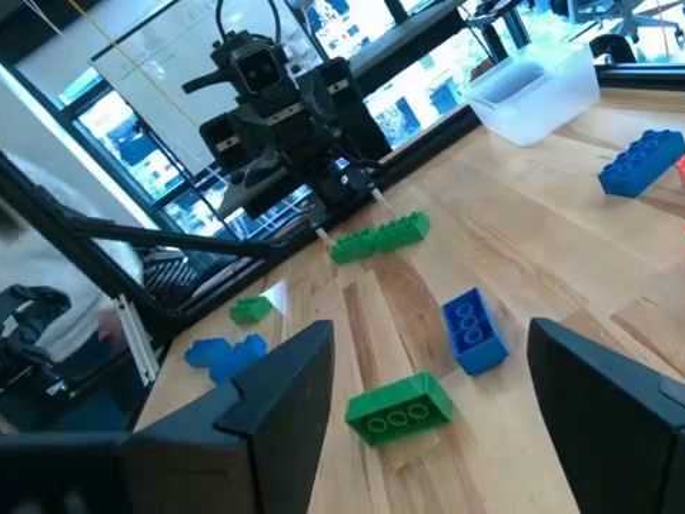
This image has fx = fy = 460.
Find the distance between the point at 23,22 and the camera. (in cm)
307.0 centimeters or so.
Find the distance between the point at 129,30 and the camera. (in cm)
310.0 centimeters or so.
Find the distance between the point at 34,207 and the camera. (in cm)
69.9 centimeters or so.
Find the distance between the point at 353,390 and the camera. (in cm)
38.7 centimeters or so.
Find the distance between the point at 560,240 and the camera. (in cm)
36.9 centimeters or so.
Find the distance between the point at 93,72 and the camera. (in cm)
319.1 centimeters or so.
